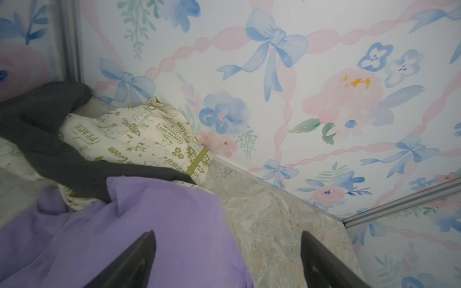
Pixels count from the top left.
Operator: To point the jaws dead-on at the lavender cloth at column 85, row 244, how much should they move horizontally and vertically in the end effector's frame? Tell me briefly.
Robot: The gripper should go 17.0 cm left and 9.8 cm down.
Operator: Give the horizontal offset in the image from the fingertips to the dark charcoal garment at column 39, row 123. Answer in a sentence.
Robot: Measured left/right from the fingertips, the dark charcoal garment at column 39, row 123 sits 28.2 cm left.
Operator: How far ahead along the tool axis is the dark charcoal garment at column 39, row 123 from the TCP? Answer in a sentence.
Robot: Measured along the approach axis, the fingertips are short of the dark charcoal garment at column 39, row 123 by 17.5 cm.
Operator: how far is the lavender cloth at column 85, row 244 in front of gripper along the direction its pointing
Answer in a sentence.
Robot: The fingertips would draw even with the lavender cloth at column 85, row 244 after a forward move of 6.5 cm.
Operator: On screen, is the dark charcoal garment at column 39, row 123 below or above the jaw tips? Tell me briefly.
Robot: In the photo, the dark charcoal garment at column 39, row 123 is above the jaw tips.
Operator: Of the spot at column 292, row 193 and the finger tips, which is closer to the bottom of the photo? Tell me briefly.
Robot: The finger tips are closer to the bottom edge than the spot at column 292, row 193.
